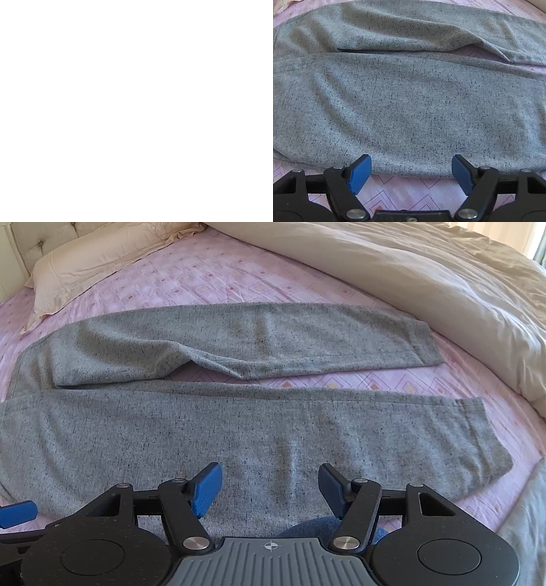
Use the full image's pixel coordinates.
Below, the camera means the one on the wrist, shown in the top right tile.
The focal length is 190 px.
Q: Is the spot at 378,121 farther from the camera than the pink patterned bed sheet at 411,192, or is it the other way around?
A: spot at 378,121
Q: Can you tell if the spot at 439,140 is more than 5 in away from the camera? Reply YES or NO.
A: YES.
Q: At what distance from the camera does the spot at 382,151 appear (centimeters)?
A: 23.8
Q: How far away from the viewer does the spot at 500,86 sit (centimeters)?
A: 27.4
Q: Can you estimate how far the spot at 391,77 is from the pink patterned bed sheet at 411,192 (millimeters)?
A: 169
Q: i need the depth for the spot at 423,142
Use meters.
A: 0.242
